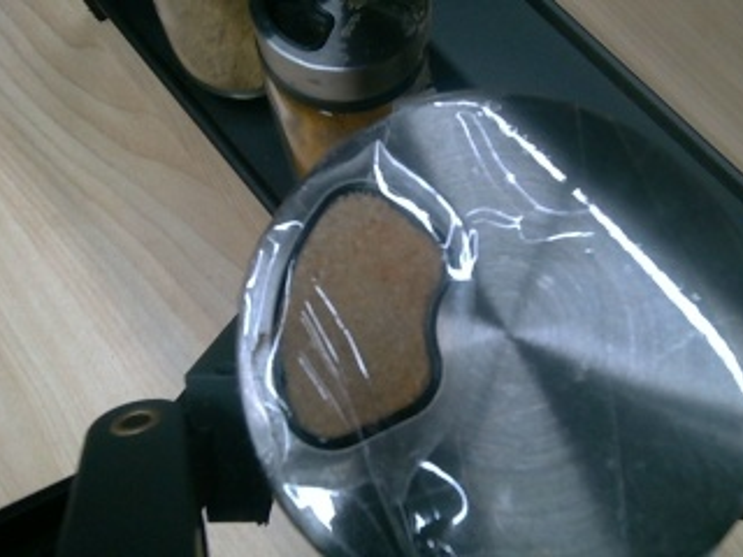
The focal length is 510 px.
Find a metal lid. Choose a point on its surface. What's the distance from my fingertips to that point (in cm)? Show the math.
Where the fingertips would meet: at (452, 307), depth ≈ 11.2 cm
Metal lid: at (340, 45), depth ≈ 15.3 cm
Ahead = object depth - fingertip depth = 15.3 - 11.2 = 4.1 cm
Right of the fingertips ≈ -3.1 cm
Down from the fingertips ≈ -7.8 cm
Straight-line distance = sqrt(ahead^2 + right^2 + down^2) = sqrt(4.1^2 + (-3.1)^2 + (-7.8)^2) = 9.3 cm
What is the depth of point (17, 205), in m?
0.27
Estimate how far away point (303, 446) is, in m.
0.07
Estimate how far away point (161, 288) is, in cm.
25.8
